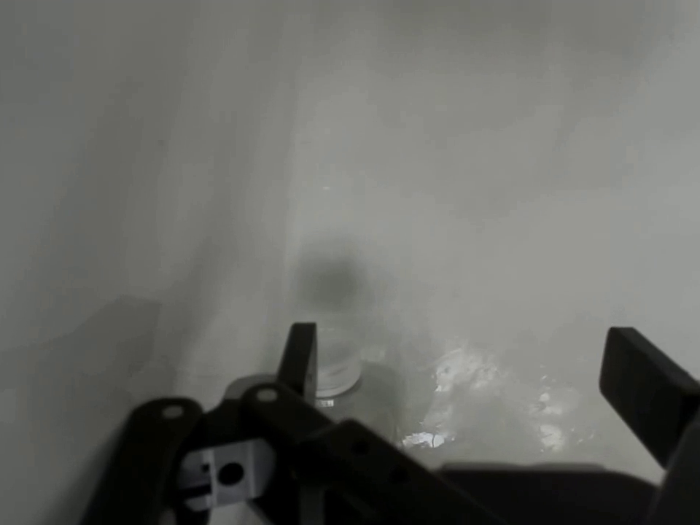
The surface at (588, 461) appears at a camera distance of 0.093 m.
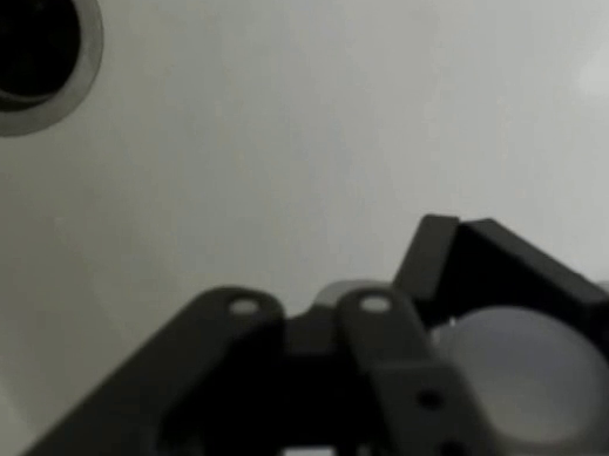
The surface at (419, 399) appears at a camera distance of 0.099 m.
